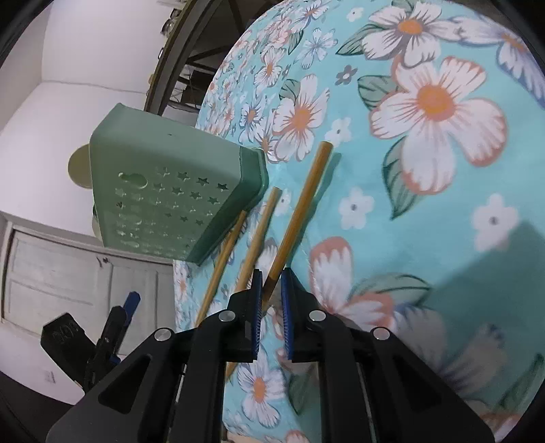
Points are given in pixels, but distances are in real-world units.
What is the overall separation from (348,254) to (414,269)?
32 mm

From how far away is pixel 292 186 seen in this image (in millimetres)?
132

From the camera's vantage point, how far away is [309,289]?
10.3cm

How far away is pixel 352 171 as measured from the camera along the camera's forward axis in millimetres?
92

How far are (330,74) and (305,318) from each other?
14.5 cm

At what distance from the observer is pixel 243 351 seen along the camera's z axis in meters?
0.065

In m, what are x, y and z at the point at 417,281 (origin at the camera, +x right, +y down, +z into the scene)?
(0.052, 0.020, 0.058)

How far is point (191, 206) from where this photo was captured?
0.177 meters

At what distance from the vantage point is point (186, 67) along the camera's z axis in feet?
4.532

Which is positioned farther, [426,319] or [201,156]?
[201,156]

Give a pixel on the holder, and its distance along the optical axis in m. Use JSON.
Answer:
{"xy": [164, 190], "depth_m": 0.153}

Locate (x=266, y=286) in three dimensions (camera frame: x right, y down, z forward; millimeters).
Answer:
(-2, 38, 125)

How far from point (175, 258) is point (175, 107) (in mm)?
1510

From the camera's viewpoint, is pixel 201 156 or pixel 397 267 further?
pixel 201 156

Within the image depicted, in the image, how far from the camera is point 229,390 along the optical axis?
5.91 inches

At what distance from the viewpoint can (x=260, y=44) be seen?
25.2 cm

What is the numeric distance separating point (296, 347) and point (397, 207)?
6.4cm
